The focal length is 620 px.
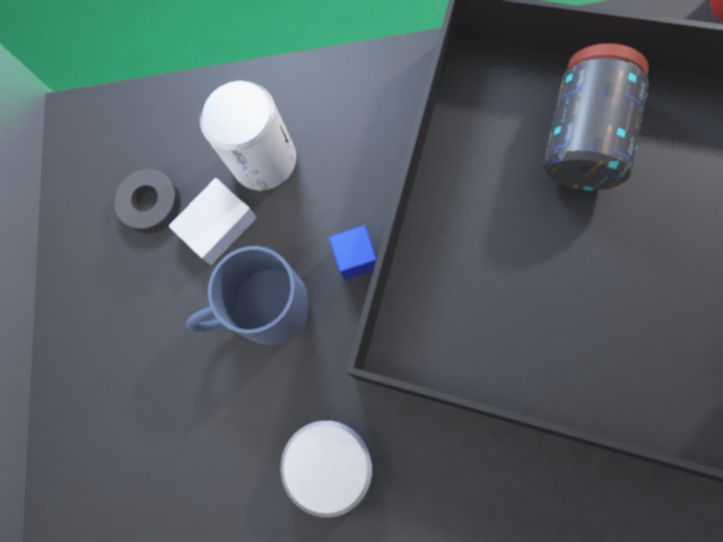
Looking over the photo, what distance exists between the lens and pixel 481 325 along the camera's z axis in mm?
615

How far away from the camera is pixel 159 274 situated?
667mm

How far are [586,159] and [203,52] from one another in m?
1.17

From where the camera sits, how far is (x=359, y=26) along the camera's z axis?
1.46 m

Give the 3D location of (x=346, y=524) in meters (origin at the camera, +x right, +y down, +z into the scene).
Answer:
(-0.015, 0.240, 0.584)

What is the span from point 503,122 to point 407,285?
20.4 centimetres

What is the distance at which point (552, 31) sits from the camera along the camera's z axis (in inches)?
25.52

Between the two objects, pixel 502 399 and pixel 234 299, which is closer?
pixel 502 399

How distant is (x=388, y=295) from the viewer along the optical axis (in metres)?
0.63

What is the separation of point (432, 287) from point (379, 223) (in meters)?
0.09

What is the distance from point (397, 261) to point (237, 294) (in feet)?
0.56

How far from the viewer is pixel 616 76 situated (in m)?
0.58

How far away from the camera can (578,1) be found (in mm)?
1413

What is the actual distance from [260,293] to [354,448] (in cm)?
18.9

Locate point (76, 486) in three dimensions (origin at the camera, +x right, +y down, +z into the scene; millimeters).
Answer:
(-294, 222, 618)

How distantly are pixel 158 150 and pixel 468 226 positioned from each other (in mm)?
364

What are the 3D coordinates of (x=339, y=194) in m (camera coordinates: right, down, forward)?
(-0.024, -0.083, 0.669)

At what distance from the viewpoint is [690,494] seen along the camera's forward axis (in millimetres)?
563

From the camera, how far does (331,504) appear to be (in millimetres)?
557
